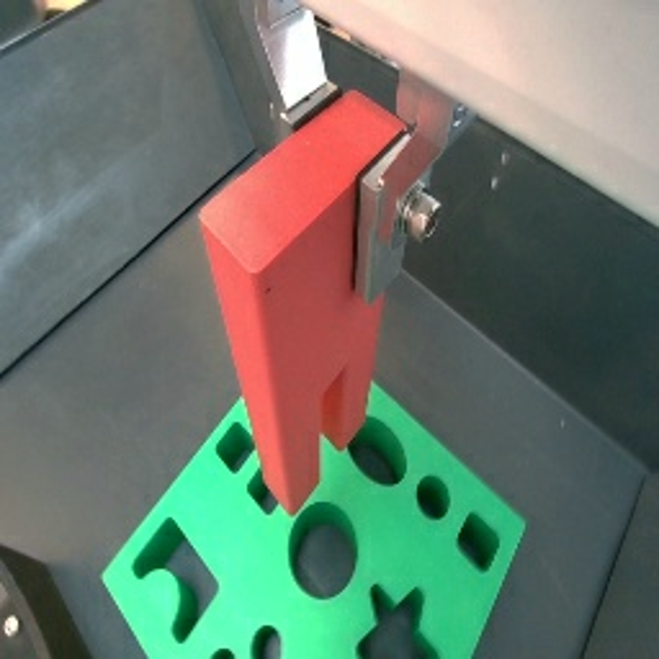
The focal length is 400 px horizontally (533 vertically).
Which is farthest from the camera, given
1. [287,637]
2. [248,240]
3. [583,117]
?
[287,637]

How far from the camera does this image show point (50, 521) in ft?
1.193

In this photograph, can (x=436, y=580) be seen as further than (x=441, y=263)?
No

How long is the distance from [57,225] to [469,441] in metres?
0.474

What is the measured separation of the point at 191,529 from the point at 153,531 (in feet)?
0.098

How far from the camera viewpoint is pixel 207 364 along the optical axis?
42.9 cm

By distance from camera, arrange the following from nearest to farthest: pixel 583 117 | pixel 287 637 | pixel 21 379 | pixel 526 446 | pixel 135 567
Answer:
pixel 583 117 < pixel 287 637 < pixel 135 567 < pixel 526 446 < pixel 21 379

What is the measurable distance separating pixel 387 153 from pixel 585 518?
14.14 inches

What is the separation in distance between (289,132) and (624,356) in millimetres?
352

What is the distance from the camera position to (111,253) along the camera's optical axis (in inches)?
18.88

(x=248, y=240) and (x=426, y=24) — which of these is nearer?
(x=426, y=24)

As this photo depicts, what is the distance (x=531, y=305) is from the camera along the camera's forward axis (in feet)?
1.255

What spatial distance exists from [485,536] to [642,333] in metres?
0.178

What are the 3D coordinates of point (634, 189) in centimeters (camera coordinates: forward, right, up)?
(6.2, 4.9, 1.6)

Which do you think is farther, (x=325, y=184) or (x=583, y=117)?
(x=325, y=184)

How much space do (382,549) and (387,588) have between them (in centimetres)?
2.0

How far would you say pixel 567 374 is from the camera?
15.17 inches

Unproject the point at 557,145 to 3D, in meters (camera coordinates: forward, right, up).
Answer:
(0.067, 0.039, 0.023)

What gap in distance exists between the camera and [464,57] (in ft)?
0.236

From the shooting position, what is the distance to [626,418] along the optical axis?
362 millimetres

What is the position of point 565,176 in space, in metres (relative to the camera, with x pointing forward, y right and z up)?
(0.318, 0.194, 0.092)

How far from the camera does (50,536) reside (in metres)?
0.358

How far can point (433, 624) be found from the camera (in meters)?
0.278
